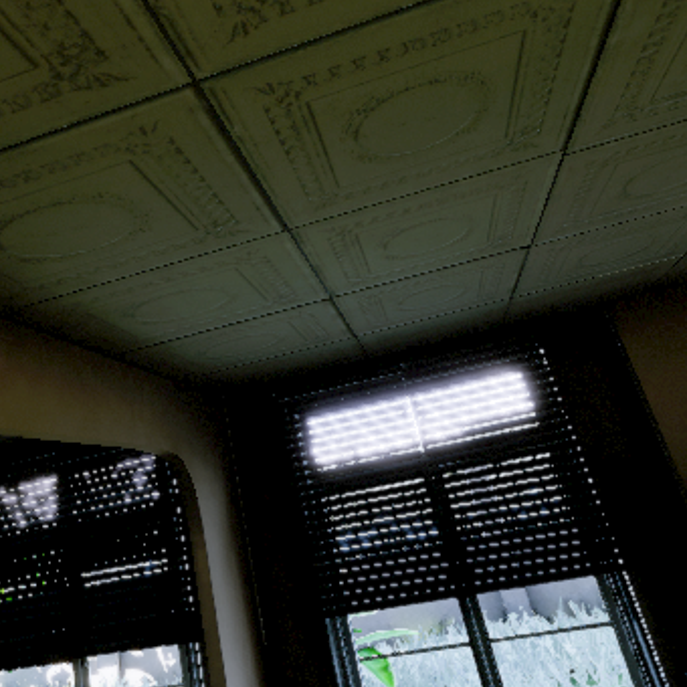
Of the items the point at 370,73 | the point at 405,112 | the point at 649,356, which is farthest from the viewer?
the point at 649,356

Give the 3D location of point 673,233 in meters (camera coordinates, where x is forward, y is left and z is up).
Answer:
(3.70, -1.70, 0.62)

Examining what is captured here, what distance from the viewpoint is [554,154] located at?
7.68 feet

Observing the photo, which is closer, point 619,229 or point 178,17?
point 178,17

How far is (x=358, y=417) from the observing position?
16.9 feet

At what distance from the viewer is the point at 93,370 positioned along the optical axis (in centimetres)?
329

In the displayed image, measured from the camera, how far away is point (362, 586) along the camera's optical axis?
4927 millimetres

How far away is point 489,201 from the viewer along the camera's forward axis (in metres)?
2.62

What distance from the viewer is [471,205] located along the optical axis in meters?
2.61

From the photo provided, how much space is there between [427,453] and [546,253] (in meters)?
2.01

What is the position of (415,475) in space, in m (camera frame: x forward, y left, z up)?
(5.03, -0.47, -0.91)

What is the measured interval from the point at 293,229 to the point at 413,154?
56 cm

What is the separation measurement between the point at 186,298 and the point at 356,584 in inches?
114

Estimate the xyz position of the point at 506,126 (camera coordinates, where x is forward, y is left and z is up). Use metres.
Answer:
(2.04, -0.49, 0.68)

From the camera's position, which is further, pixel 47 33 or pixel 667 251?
pixel 667 251

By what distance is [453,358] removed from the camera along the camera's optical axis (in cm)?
511

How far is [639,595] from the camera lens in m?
4.78

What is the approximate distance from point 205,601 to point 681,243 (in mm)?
3545

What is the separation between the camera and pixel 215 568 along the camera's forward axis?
4444 mm

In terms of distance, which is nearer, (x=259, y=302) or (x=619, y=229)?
(x=259, y=302)

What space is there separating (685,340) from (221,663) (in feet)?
12.2

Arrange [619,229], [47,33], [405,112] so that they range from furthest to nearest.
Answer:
[619,229], [405,112], [47,33]

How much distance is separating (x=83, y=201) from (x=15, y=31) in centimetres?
74
